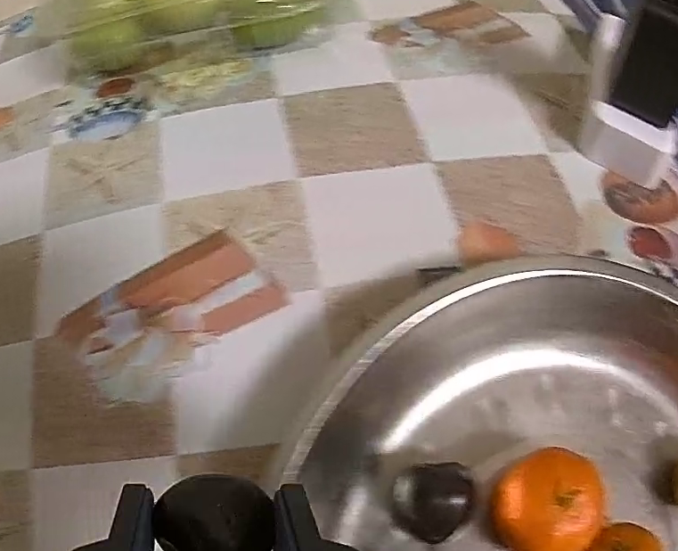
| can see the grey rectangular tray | No. |
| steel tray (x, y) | (x=519, y=374) |
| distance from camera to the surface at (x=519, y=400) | 20.1 centimetres. |
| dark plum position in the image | (x=215, y=530) |
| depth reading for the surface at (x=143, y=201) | 25.3 centimetres. |
